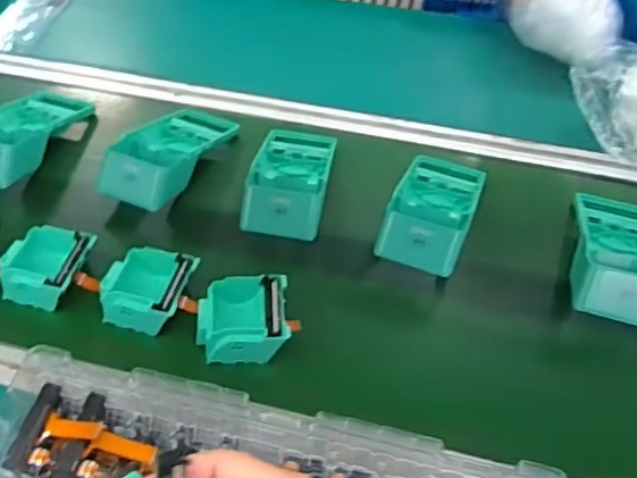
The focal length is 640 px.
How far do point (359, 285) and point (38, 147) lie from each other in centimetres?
40.2

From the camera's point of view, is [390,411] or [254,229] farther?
[254,229]

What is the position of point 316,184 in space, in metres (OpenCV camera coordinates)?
(-0.005, -0.056, 0.721)

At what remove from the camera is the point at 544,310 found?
66.7cm

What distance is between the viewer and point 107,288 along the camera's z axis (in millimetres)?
582

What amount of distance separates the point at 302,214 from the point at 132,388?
0.274 metres

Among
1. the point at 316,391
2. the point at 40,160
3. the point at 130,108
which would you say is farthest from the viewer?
the point at 130,108

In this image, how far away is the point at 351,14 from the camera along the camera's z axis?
1.161 metres

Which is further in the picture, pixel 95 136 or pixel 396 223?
pixel 95 136

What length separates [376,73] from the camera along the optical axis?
1.170 meters

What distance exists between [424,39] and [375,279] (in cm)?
62.0

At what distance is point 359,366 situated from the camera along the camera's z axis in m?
0.598

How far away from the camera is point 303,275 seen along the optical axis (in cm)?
64.1

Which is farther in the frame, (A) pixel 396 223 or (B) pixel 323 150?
(B) pixel 323 150

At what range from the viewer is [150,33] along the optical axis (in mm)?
1117

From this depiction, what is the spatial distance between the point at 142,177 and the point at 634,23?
2.919 ft

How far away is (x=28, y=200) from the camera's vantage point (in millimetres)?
707

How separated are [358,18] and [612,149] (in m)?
0.507

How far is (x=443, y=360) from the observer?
627 mm

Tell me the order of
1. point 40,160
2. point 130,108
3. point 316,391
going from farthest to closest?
1. point 130,108
2. point 40,160
3. point 316,391

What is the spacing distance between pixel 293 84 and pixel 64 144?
0.512 metres

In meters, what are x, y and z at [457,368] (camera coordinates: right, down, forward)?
(0.132, 0.127, 0.627)

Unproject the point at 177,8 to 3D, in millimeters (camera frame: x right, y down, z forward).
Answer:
(-248, -392, 1147)
